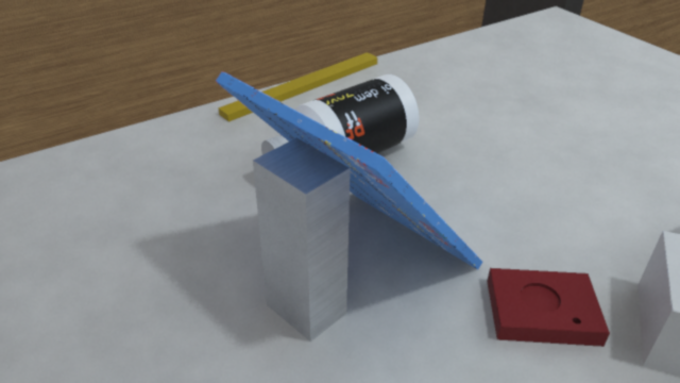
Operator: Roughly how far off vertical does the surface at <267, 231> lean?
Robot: approximately 0°
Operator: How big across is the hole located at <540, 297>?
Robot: approximately 1 inch
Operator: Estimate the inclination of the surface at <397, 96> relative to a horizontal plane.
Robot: approximately 36°
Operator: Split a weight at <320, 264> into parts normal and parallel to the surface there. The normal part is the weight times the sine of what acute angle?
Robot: approximately 0°
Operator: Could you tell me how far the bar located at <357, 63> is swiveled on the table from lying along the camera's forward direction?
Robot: approximately 49°
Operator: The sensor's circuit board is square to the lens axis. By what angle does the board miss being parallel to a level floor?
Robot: approximately 52°
